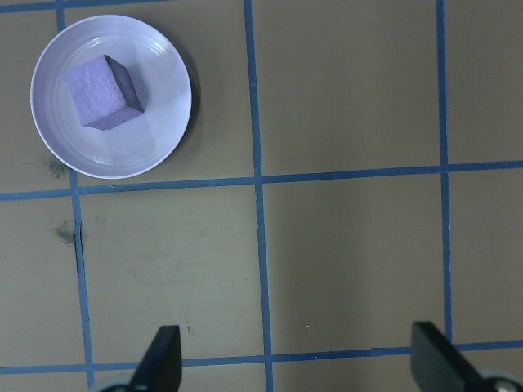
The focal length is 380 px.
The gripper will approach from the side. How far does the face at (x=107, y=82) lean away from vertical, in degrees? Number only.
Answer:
87
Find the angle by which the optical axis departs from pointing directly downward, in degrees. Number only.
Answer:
4
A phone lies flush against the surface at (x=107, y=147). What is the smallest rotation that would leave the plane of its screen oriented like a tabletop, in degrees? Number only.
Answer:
5
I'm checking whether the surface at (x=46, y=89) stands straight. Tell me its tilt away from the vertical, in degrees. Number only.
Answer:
50
